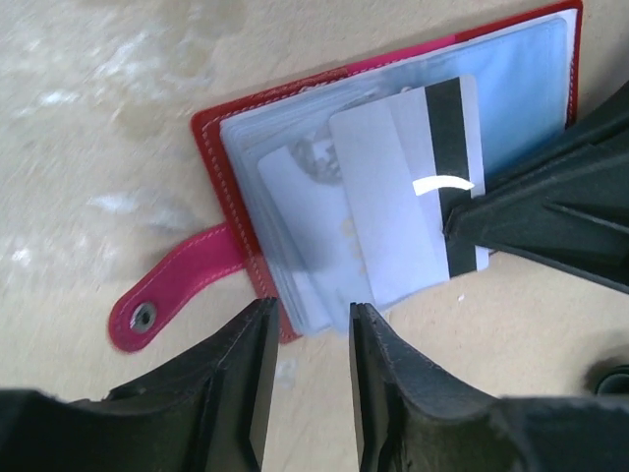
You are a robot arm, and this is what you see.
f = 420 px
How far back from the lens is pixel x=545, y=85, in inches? It's 6.6 in away.
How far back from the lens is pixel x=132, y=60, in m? 0.133 m, roughly.
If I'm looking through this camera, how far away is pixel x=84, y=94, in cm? 13.3 cm, roughly.
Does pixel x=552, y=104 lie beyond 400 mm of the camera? No
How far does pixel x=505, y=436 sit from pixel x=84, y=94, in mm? approx 145 mm
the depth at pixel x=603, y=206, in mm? About 155 mm.
